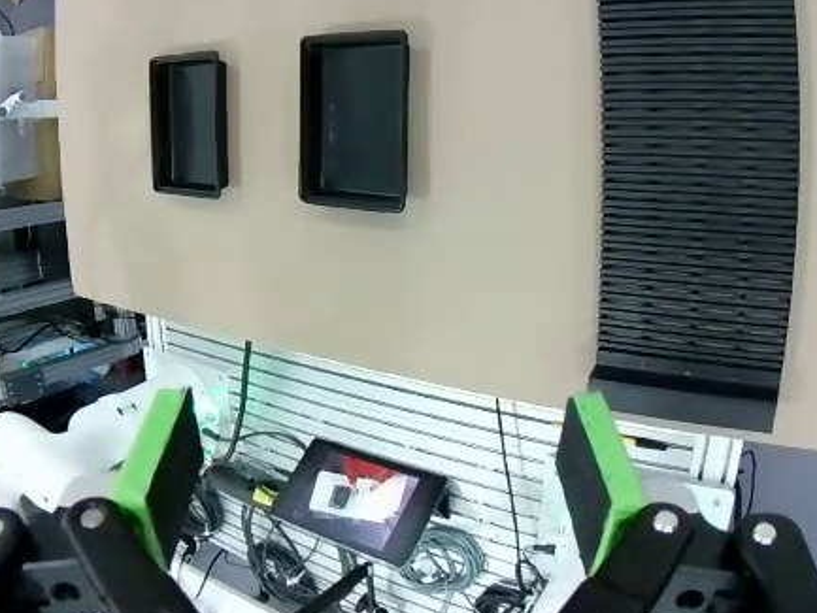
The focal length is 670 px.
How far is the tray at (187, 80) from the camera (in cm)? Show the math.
Physical size: about 19.0 cm
Edge pixels: (187, 56), (191, 195)
Size in the image = sqrt((191 - 187)^2 + (195 - 56)^2) = 139 px
Distance from the camera = focal length * physical size / size in the image = 670 * 19.0 / 139 = 91.6 cm
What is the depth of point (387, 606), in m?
1.02
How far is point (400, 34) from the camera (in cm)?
66.9
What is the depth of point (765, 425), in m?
0.50
